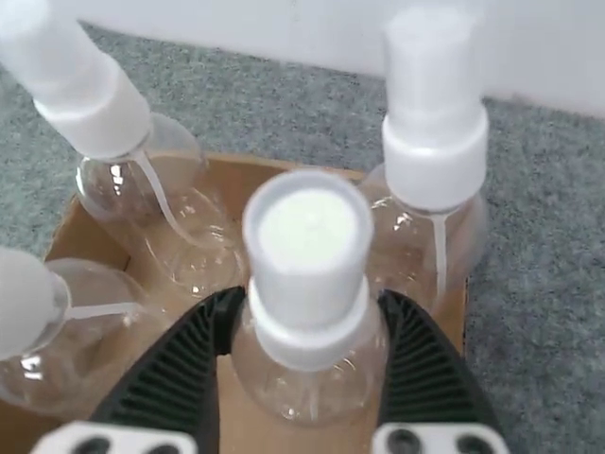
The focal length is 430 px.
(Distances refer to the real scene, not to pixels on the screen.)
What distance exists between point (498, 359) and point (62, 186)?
25.4cm

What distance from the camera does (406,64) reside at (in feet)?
0.28

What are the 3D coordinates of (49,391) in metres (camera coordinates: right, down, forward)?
(-0.067, 0.042, 0.109)

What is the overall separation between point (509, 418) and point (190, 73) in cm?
28.1

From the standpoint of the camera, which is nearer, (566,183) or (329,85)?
(566,183)

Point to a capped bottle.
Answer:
(304, 236)

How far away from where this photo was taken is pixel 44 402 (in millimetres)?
109

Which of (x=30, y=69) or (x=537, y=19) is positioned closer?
(x=30, y=69)

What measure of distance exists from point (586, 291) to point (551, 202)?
2.04 inches

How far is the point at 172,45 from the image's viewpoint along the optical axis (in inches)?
12.20

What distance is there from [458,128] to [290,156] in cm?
17.1

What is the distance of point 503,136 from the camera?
0.26 meters

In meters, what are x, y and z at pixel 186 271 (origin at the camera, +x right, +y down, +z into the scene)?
(-0.063, 0.022, 0.214)

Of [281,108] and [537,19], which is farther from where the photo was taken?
[281,108]

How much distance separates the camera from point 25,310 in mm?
89

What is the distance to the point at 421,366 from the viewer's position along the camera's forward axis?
0.10 meters

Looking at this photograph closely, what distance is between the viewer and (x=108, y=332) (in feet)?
0.39

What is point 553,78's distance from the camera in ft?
0.79
